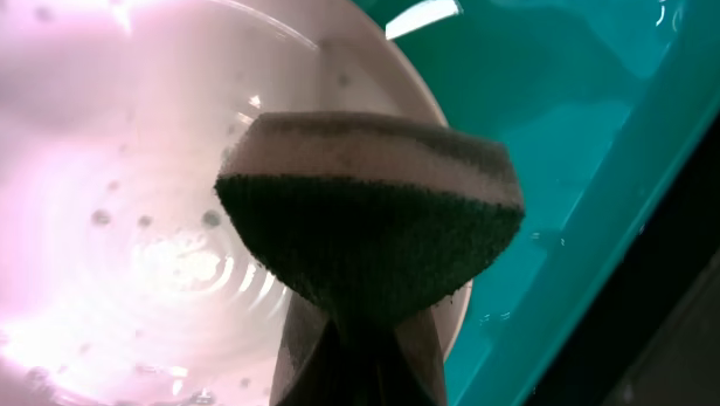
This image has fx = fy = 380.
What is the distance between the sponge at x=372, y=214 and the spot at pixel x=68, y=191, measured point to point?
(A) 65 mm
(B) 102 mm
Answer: (B) 102 mm
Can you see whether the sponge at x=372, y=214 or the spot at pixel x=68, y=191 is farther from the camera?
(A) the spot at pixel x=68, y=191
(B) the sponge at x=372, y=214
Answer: (A) the spot at pixel x=68, y=191
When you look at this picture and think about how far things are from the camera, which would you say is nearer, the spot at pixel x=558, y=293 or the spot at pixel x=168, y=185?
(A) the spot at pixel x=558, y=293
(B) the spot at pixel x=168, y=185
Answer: (B) the spot at pixel x=168, y=185
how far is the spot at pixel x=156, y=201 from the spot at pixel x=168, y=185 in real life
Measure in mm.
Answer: 7 mm
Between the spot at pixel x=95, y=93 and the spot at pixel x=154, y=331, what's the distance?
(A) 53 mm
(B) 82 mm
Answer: (B) 82 mm
